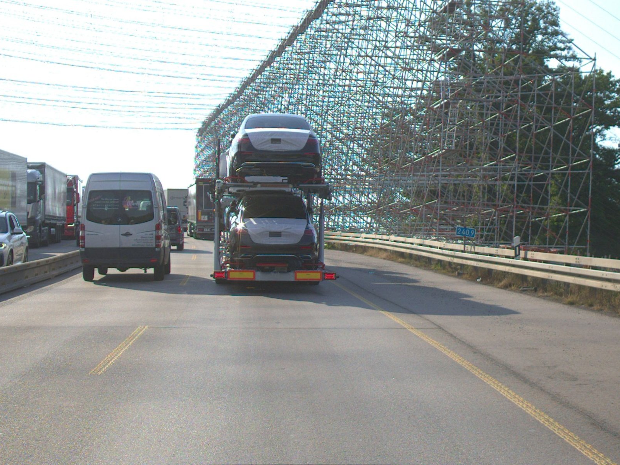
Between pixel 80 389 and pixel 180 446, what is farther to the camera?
pixel 80 389

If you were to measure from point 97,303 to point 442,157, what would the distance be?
33.1 metres

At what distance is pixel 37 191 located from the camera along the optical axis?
183 feet

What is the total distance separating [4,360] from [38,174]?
141 ft

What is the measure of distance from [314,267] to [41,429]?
21570 mm

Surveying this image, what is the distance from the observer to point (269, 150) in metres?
26.8

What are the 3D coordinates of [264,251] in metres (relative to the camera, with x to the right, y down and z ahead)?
(-0.92, 0.38, 26.70)

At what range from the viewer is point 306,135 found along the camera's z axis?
26819mm

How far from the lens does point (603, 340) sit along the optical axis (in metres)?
16.9

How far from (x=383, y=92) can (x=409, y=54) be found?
5457 millimetres

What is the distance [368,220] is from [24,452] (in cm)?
6164

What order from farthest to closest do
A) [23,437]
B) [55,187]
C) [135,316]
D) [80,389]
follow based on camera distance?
[55,187] → [135,316] → [80,389] → [23,437]

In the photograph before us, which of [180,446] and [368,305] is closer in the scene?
[180,446]

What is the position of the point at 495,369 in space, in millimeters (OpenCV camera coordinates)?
(1887, 1384, 13534)

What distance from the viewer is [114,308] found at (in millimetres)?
22293

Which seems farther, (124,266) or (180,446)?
(124,266)

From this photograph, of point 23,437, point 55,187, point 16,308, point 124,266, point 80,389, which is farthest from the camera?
point 55,187

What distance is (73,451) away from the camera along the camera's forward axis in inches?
339

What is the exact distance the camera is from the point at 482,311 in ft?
72.9

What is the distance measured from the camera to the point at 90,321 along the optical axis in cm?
1924

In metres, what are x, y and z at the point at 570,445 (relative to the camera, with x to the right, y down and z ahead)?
(1.76, 1.43, 8.98)

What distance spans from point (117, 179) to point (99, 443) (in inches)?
880

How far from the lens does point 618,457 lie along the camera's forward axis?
8616 mm
